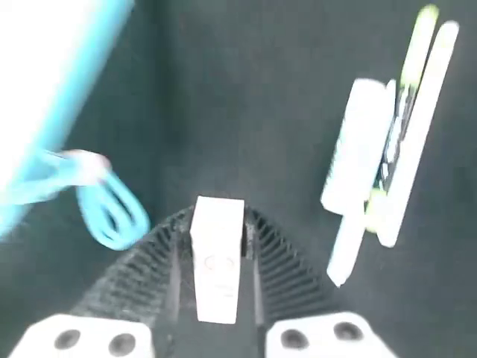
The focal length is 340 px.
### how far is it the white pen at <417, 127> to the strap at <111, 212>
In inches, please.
8.3 inches

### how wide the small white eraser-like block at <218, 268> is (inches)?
0.7 inches

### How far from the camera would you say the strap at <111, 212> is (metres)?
0.220 metres

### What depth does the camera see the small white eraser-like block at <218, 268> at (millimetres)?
128 millimetres

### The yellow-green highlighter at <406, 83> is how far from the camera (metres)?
0.225 metres

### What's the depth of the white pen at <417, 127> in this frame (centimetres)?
22.6 centimetres

